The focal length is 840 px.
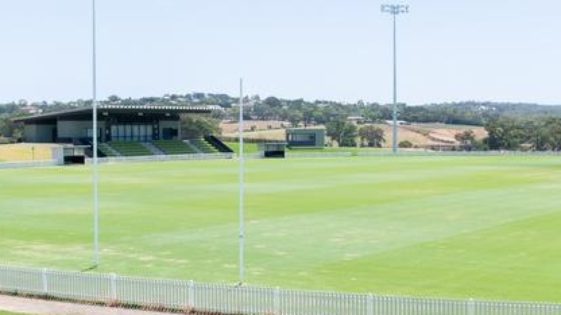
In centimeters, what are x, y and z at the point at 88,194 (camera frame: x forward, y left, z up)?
(6947, 1591, -307)

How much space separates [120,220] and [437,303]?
30750 mm

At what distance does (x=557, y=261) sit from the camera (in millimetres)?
36588

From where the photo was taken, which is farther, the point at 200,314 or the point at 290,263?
the point at 290,263

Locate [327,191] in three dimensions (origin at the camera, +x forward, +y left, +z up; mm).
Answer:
(71597, -3965, -2933)

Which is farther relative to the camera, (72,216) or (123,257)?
(72,216)

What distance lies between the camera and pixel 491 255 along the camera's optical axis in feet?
126

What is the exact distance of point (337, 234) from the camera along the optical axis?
45397 millimetres

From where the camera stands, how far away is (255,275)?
34583mm

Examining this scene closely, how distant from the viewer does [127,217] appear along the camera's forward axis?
176 feet

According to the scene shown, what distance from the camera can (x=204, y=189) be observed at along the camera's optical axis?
74.2m

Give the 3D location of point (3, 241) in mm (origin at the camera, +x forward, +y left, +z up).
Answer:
(43876, 14477, -4404)

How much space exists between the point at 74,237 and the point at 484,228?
22700mm

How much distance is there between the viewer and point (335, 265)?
36.3m

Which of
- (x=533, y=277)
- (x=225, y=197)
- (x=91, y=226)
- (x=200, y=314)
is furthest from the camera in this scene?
(x=225, y=197)

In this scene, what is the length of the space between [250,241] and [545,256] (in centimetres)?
1451

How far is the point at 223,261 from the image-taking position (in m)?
37.5

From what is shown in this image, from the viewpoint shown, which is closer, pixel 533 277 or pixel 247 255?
pixel 533 277

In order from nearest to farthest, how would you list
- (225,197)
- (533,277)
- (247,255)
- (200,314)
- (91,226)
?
1. (200,314)
2. (533,277)
3. (247,255)
4. (91,226)
5. (225,197)

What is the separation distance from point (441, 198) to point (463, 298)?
35.4 m

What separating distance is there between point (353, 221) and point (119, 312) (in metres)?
25.0

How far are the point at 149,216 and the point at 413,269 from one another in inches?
938

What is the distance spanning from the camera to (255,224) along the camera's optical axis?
5000 cm
